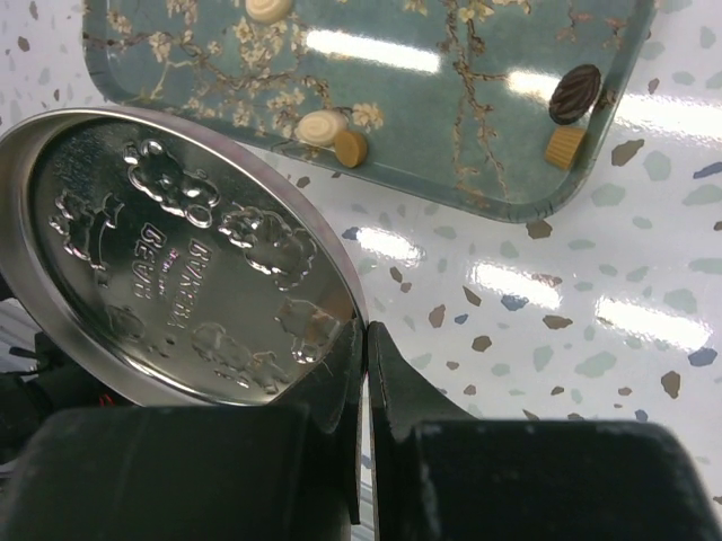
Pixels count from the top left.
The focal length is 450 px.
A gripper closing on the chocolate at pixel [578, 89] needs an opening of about 0.9 inches.
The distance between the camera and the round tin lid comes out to 6.1 inches.
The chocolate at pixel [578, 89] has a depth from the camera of 10.1 inches.
